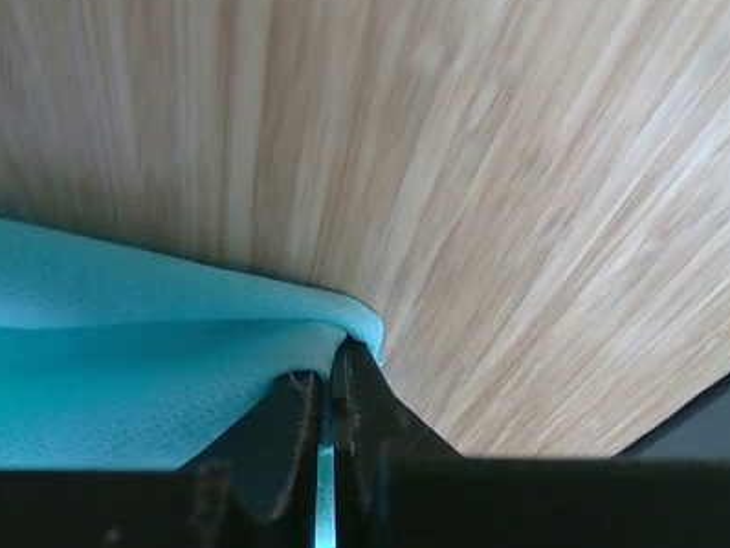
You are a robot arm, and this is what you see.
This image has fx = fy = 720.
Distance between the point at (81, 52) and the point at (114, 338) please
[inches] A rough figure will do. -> approx. 2 in
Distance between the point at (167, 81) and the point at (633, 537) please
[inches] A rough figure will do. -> approx. 3 in
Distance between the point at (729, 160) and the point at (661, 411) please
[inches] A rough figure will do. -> approx. 5 in
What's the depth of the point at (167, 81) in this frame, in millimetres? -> approx. 90 mm
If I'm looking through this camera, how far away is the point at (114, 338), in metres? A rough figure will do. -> approx. 0.13 m
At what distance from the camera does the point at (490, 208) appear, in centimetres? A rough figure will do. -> approx. 12 cm
